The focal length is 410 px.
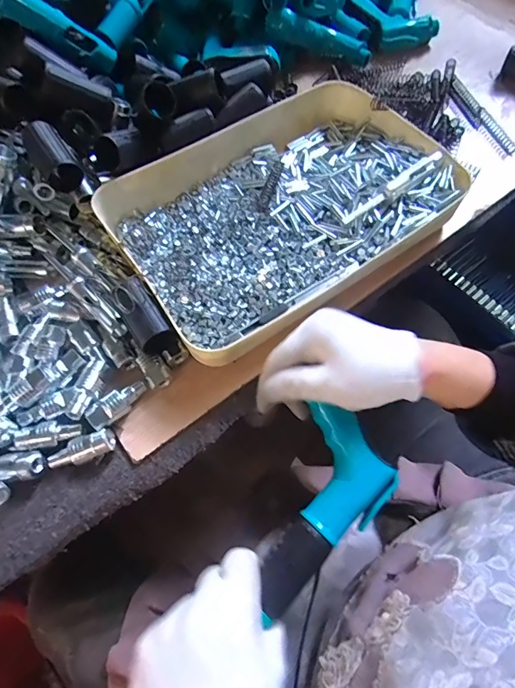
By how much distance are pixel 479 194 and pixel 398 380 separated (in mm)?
399

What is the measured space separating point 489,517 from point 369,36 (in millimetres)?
620

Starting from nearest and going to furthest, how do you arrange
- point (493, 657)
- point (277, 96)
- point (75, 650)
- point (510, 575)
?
point (493, 657) → point (510, 575) → point (75, 650) → point (277, 96)

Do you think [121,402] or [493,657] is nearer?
[493,657]

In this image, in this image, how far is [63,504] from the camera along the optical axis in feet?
1.064

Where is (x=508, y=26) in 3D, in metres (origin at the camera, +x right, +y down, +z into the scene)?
(0.367, -0.462, 0.596)

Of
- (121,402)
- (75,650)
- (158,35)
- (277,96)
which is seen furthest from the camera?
(158,35)

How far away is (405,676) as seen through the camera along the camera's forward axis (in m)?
0.194

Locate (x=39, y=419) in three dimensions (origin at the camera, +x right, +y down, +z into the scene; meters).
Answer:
(-0.182, 0.063, 0.341)

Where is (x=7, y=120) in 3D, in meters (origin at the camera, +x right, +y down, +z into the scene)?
(-0.243, -0.217, 0.397)

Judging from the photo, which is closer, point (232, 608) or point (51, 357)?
point (232, 608)

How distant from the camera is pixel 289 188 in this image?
43.5 cm

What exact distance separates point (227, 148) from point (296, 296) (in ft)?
0.709

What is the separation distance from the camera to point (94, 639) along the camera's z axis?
42.1 centimetres

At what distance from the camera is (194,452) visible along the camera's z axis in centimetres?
34.5

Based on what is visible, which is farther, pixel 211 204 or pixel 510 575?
pixel 211 204

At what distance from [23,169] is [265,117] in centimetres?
26.3

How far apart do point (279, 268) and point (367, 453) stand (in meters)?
0.177

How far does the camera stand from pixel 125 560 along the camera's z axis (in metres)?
0.527

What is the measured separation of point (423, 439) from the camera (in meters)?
0.495

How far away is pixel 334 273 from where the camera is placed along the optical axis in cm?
36.2

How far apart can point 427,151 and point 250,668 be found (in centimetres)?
47.1

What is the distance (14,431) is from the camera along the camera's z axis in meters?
0.334
